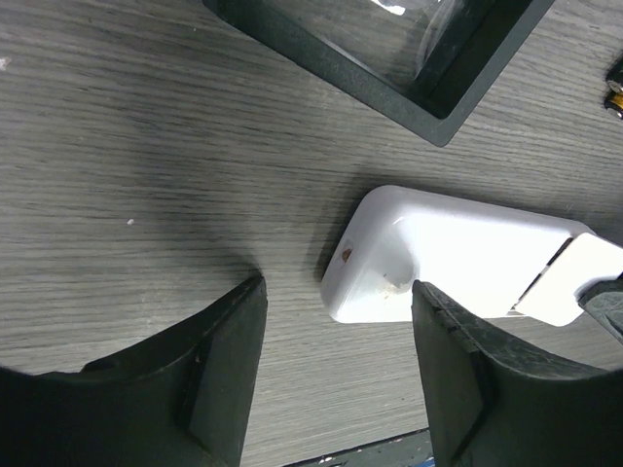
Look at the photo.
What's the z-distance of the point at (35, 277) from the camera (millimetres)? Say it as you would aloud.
one hundred twenty-one millimetres
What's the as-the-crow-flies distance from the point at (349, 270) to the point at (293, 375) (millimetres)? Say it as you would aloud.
seventy-eight millimetres
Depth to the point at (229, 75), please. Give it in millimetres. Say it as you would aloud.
one hundred four millimetres
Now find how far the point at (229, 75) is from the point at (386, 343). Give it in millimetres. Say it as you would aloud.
one hundred fifty-one millimetres
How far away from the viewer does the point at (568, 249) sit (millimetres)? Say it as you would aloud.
one hundred seventy-five millimetres
